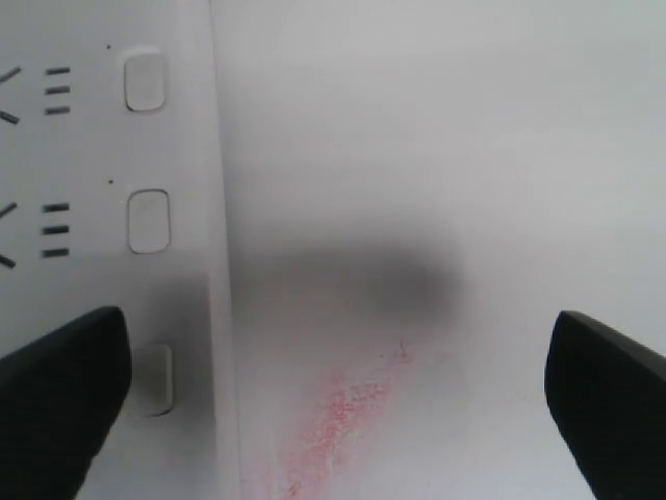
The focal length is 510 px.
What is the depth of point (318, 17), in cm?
18.3
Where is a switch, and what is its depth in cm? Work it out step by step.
Position in the image: (157, 380)
Edges: (148, 344), (148, 417)
Apparent size = 417 − 344 = 73 px
Physical size ≈ 1.8 cm
Depth = focal length × physical size / apparent size = 510 × 1.8 / 73 = 12.6 cm
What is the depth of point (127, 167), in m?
0.145
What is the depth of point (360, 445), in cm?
15.4
